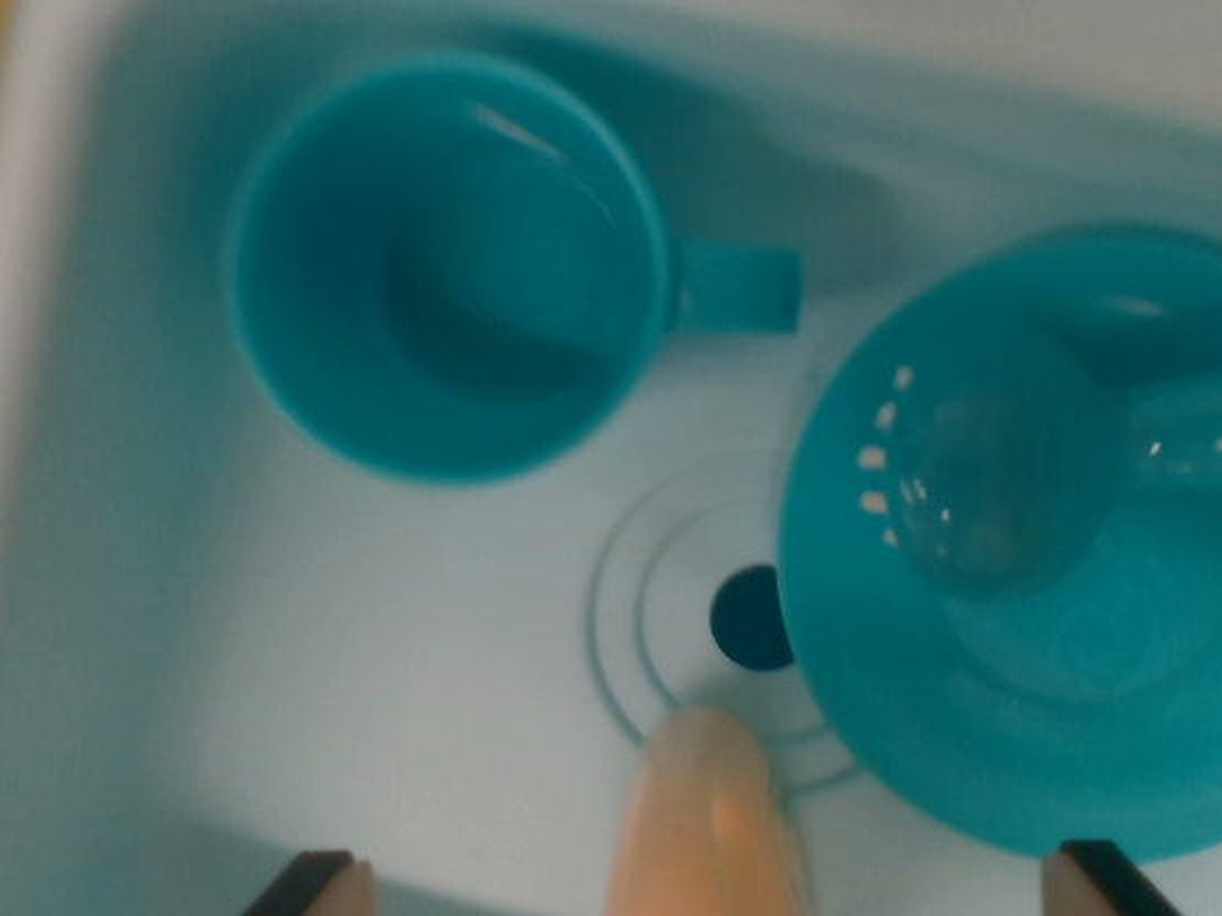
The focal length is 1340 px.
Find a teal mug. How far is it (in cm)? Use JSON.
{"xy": [463, 278], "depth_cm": 22.0}
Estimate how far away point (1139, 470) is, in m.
0.20
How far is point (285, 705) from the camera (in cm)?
22.7
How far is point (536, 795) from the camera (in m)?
0.23
